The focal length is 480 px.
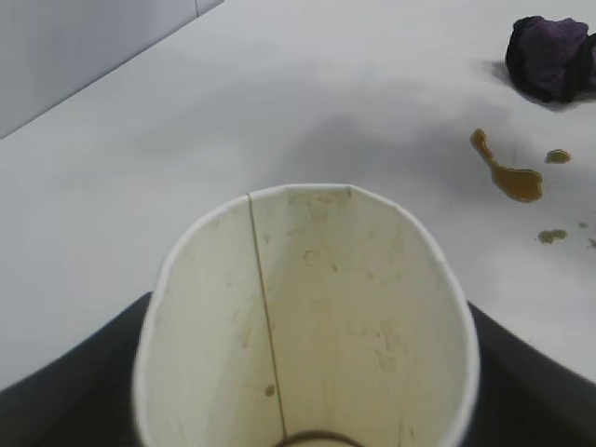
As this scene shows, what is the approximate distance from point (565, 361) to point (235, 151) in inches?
9.58

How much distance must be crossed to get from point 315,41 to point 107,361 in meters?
0.413

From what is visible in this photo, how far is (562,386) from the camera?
77 mm

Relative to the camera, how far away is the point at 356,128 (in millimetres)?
366

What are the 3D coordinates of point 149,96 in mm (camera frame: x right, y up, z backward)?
(-127, 95, -398)

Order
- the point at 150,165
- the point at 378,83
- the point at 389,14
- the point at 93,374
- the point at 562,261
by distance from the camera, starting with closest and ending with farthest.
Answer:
1. the point at 93,374
2. the point at 562,261
3. the point at 150,165
4. the point at 378,83
5. the point at 389,14

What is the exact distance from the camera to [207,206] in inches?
12.44

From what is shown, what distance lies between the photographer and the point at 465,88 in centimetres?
40.0

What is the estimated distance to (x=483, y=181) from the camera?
328 millimetres

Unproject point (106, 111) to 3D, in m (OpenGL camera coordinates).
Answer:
(-0.157, 0.079, -0.385)

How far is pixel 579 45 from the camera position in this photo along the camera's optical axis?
0.373 metres

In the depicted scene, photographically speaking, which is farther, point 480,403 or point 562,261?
point 562,261

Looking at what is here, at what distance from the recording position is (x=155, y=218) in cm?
31.0

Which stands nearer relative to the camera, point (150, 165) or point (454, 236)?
point (454, 236)

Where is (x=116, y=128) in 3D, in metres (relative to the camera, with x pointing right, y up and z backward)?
(-0.144, 0.064, -0.372)

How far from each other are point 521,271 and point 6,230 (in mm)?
315

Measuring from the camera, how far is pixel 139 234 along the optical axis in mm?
302

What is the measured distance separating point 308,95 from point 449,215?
6.23 inches

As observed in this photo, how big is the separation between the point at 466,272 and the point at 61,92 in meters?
0.328

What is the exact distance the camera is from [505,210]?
0.310 metres

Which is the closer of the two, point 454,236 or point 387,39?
point 454,236

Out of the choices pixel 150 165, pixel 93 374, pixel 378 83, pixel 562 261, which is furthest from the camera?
pixel 378 83

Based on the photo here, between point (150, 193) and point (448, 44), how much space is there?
0.995 ft
